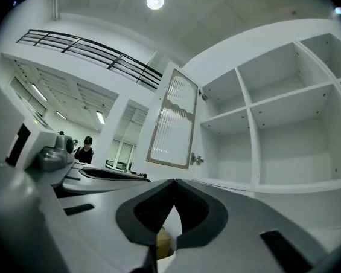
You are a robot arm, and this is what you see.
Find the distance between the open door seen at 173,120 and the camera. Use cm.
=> 42.8 cm from the camera.
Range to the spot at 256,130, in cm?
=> The spot at 256,130 sits about 30.0 cm away.
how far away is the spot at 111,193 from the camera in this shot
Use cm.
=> The spot at 111,193 sits about 6.0 cm away.
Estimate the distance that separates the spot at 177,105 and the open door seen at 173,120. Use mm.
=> roughly 88 mm
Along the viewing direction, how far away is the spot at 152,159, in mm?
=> Approximately 346 mm.
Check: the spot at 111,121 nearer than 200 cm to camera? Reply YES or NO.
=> YES
